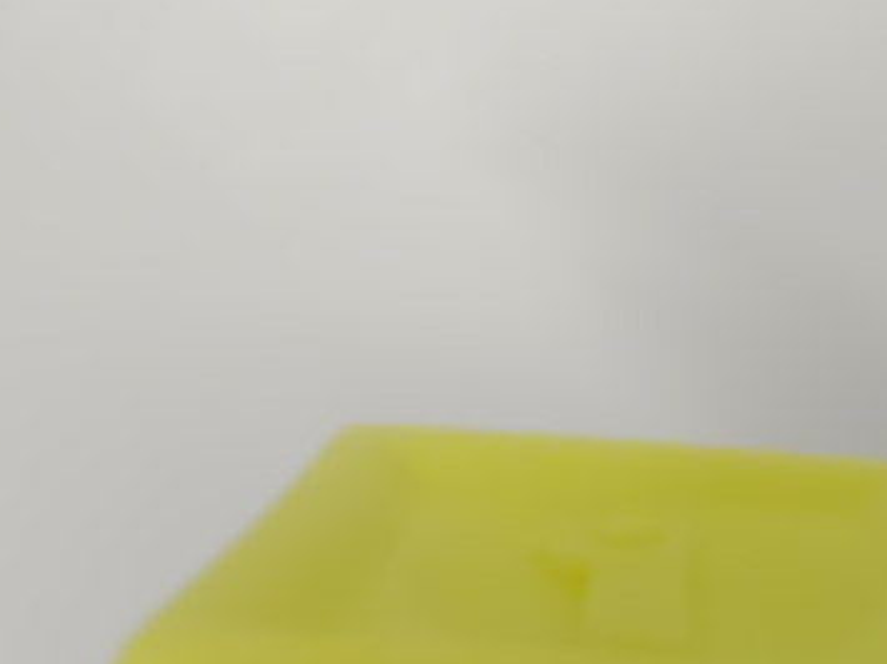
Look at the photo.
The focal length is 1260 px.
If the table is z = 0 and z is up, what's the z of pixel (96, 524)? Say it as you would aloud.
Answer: zero inches
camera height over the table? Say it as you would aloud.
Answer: fourteen inches
